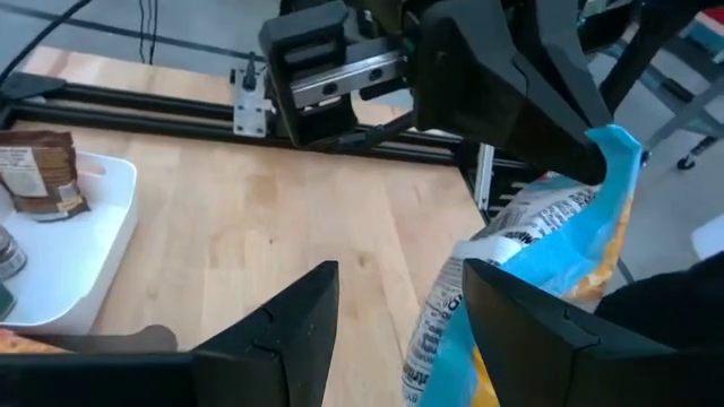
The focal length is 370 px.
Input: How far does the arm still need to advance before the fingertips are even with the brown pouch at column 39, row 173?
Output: around 263mm
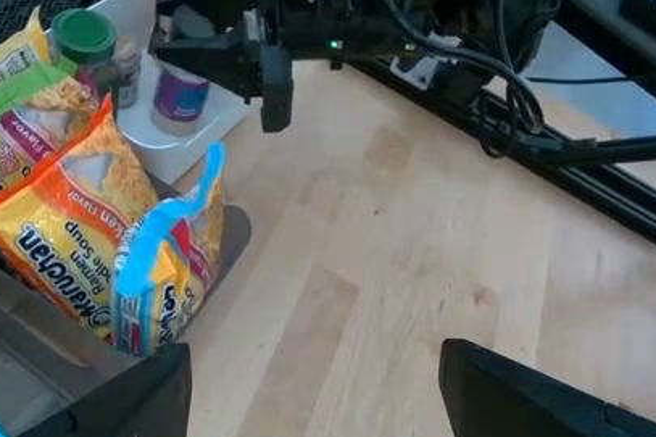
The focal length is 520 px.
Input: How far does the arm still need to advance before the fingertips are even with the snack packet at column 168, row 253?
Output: around 192mm
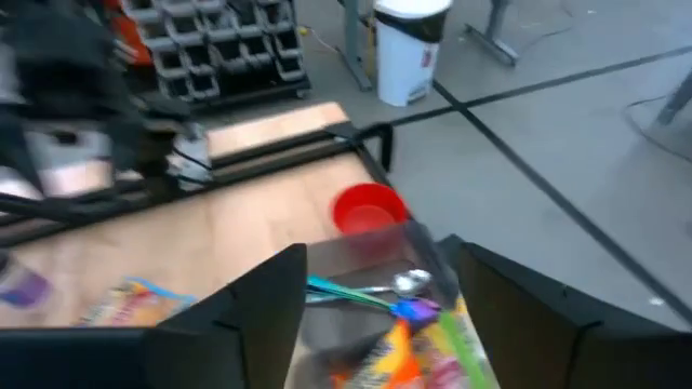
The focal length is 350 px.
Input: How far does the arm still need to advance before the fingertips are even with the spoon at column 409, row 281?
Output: around 317mm
